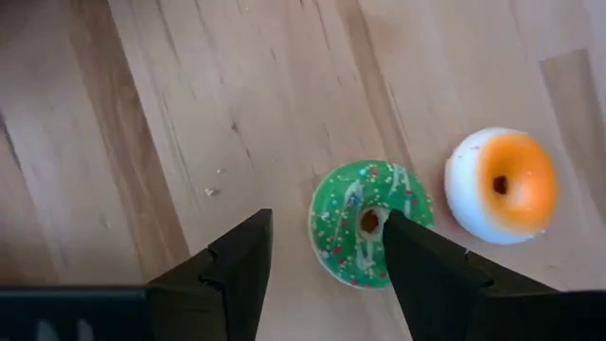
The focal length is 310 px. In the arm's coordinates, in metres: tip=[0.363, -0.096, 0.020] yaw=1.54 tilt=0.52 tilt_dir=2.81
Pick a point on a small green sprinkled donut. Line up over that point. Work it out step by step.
Small green sprinkled donut: pixel (365, 223)
Going straight down, the gripper lands at: (333, 226)
Offset right in the picture ~ 0.009 m
Offset up in the picture ~ 0.001 m
Picture right, in the arm's axes = (cos(yaw), sin(yaw)) = (cos(1.54), sin(1.54)) = (0.031, 1.000)
Picture up, in the arm's axes = (-sin(yaw), cos(yaw)) = (-1.000, 0.031)
Move = offset right * picture right + offset up * picture up = 0.009 * (0.031, 1.000) + 0.001 * (-1.000, 0.031) = (-0.001, 0.009) m
Target = tip + move = (0.363, -0.096) + (-0.001, 0.009) = (0.362, -0.087) m
Length of the move = sqrt((-0.001)**2 + 0.009**2) = 0.009 m
Lined up to begin with (within 0.02 m)? 0.009 < 0.02, so yes
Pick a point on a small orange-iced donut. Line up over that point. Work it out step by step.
Small orange-iced donut: pixel (501, 185)
Going straight down, the gripper lands at: (333, 226)
Offset right in the picture ~ 0.064 m
Offset up in the picture ~ 0.015 m
Picture right, in the arm's axes = (cos(yaw), sin(yaw)) = (cos(1.54), sin(1.54)) = (0.031, 1.000)
Picture up, in the arm's axes = (-sin(yaw), cos(yaw)) = (-1.000, 0.031)
Move = offset right * picture right + offset up * picture up = 0.064 * (0.031, 1.000) + 0.015 * (-1.000, 0.031) = (-0.013, 0.064) m
Target = tip + move = (0.363, -0.096) + (-0.013, 0.064) = (0.350, -0.032) m
Length of the move = sqrt((-0.013)**2 + 0.064**2) = 0.065 m
Lined up to begin with (within 0.02 m)? 0.065 >= 0.02, so no
